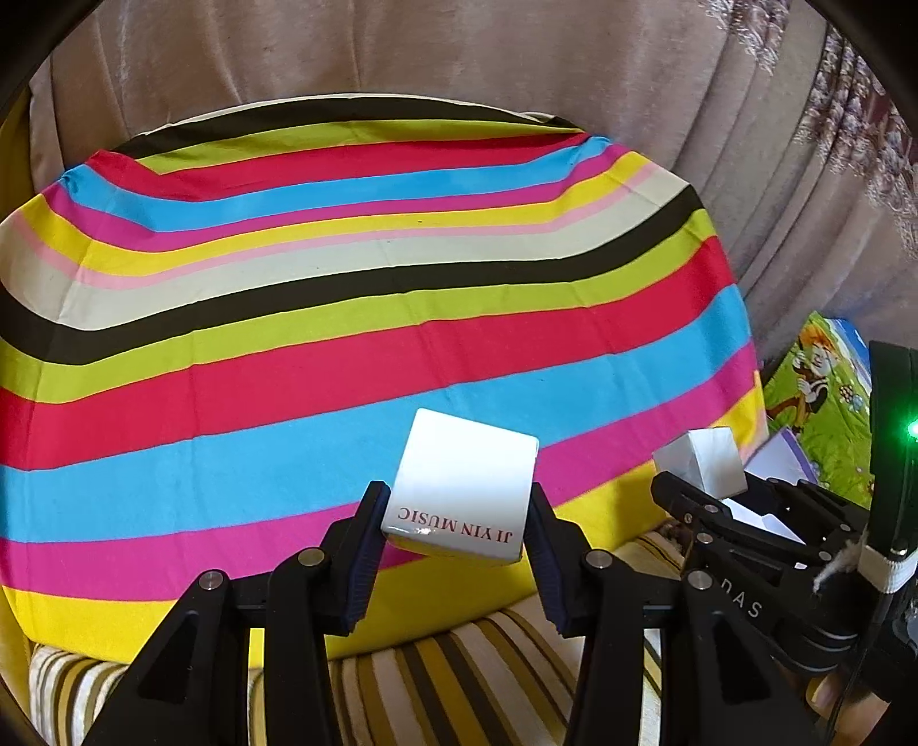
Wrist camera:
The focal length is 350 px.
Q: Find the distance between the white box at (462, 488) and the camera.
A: Around 9.9cm.
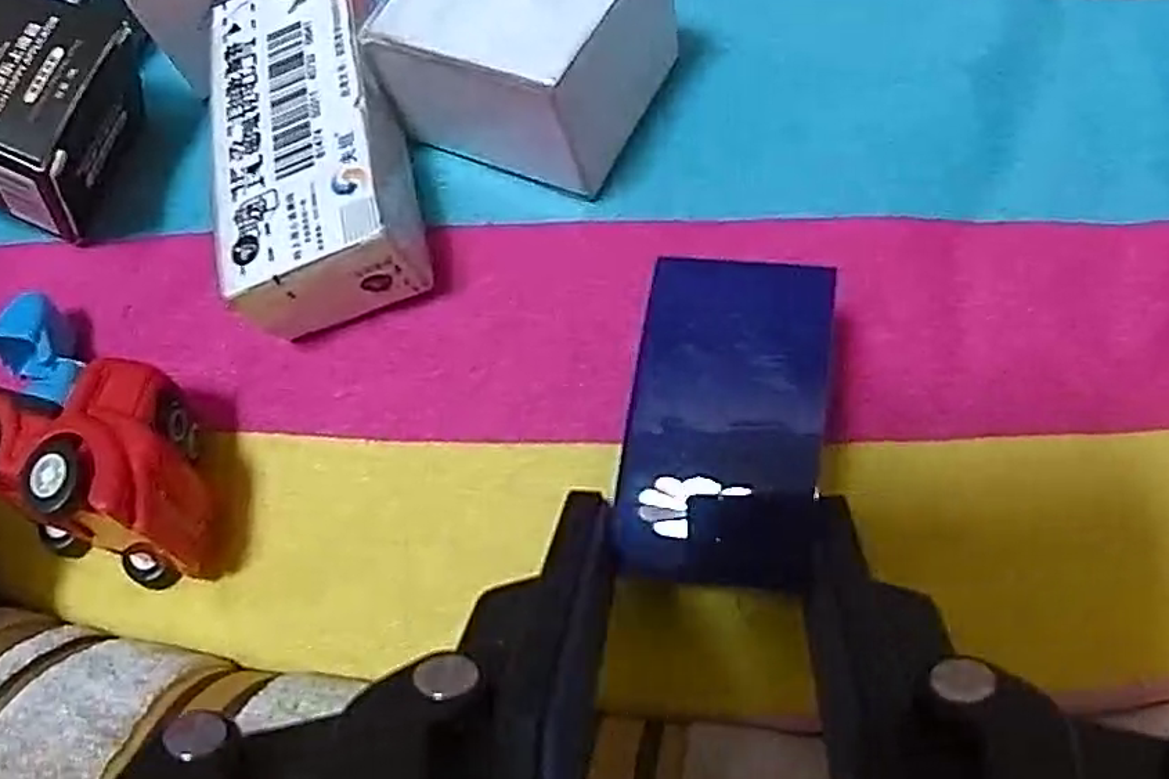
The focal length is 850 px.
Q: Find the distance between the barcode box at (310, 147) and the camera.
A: Around 13.8cm.
